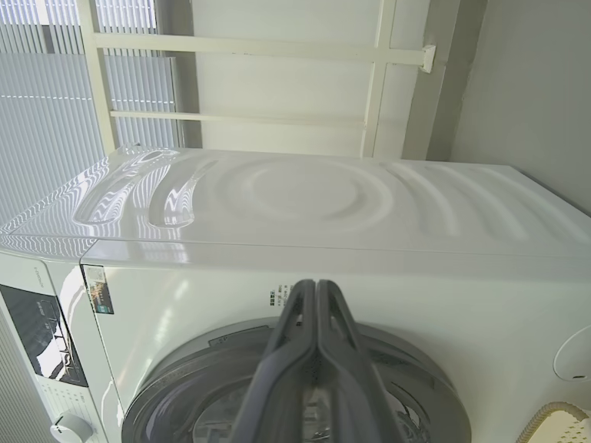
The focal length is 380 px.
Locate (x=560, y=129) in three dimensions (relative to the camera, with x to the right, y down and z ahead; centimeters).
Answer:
(44.4, -15.4, 61.2)

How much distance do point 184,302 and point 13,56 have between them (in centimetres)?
112.1

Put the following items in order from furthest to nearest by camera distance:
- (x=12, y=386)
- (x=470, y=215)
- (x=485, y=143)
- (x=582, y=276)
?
(x=12, y=386), (x=485, y=143), (x=470, y=215), (x=582, y=276)

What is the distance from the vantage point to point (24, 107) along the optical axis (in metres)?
1.14

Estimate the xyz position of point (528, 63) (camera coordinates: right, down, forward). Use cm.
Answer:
(44.2, -30.0, 69.7)

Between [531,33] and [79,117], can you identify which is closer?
[531,33]

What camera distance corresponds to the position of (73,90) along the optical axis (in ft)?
3.68

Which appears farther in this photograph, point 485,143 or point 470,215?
point 485,143

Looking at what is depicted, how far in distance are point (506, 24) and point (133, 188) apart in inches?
31.28

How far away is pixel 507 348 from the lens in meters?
0.42

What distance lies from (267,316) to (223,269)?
75 mm

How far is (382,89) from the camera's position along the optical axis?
1002 mm

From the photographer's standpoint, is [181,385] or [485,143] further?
[485,143]

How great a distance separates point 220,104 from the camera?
1.10 meters

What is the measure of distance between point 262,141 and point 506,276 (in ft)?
2.91

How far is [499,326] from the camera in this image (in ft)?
1.34

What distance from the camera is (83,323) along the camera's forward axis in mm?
417

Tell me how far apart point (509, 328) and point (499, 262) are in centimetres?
7.7

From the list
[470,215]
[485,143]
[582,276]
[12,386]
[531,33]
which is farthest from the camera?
[12,386]

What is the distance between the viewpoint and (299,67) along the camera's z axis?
1.05m

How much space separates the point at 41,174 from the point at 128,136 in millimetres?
343

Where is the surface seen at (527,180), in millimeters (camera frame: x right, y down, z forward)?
(394, -70, 623)

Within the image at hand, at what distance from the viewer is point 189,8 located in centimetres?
100.6
